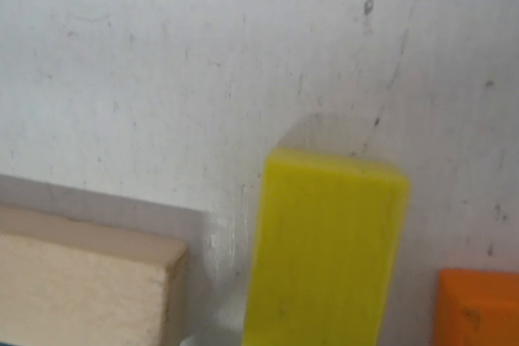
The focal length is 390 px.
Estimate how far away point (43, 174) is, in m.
0.101
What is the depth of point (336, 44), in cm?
8.3
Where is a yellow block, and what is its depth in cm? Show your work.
Pixel: (322, 286)
Edges: (243, 323), (377, 340)
Apparent size = √((377 − 243)² + (340 − 323)²) = 135 px
Real size ≈ 2.8 cm
Distance = focal length × real size / apparent size = 390 × 2.8 / 135 = 8.1 cm
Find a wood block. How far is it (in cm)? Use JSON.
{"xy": [11, 273], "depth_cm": 9.6}
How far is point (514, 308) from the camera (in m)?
0.078
